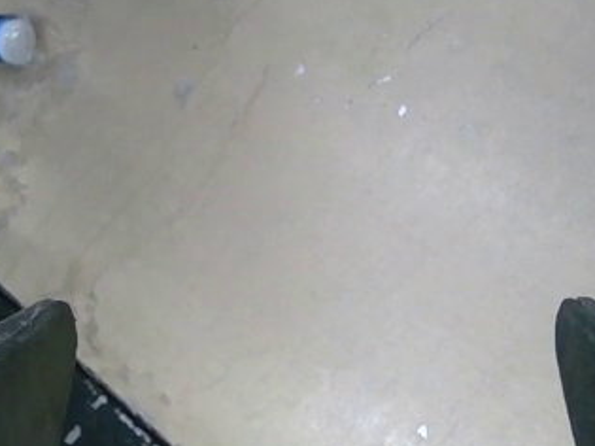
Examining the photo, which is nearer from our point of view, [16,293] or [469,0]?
[469,0]

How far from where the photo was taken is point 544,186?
39.1 cm

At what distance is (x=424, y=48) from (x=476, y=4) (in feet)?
0.12

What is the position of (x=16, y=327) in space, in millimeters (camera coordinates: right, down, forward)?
(-43, 16, 127)

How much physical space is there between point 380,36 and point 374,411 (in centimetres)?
20.1

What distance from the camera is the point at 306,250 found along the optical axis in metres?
0.45

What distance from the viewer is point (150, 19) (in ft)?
1.78

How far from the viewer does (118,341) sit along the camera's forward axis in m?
0.51

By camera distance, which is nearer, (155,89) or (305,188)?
(305,188)

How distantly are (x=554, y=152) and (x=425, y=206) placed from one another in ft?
0.23

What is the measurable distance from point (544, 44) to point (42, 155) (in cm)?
34.8

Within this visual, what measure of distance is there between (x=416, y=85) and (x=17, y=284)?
30.9 cm

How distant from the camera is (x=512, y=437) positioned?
1.247ft

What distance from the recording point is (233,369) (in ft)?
1.53

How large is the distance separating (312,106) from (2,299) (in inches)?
10.47

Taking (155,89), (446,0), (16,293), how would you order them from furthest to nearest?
(16,293) → (155,89) → (446,0)

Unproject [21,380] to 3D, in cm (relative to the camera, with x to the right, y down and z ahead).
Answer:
(-4.1, 2.4, 12.4)

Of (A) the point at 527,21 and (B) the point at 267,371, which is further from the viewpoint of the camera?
(B) the point at 267,371

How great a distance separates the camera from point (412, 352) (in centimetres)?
41.2

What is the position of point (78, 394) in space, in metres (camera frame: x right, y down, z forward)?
(-0.137, 0.107, 0.519)

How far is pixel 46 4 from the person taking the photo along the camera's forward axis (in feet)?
1.96

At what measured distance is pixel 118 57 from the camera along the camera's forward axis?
55.2cm

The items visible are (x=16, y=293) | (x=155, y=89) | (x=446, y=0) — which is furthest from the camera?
(x=16, y=293)
